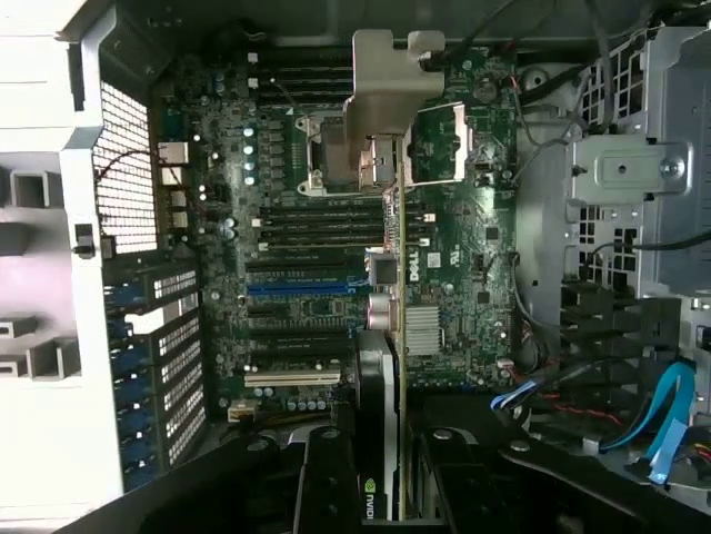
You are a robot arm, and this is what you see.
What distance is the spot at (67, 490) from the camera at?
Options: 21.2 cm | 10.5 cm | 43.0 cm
43.0 cm
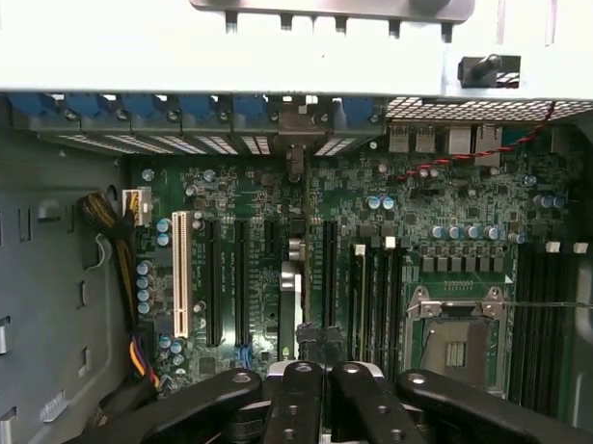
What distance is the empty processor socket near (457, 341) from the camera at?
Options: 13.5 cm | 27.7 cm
27.7 cm
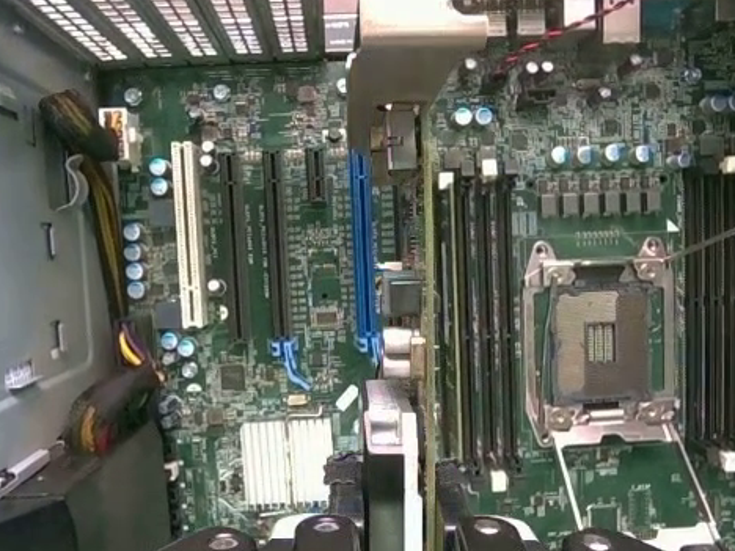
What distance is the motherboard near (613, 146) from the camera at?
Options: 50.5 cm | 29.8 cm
29.8 cm
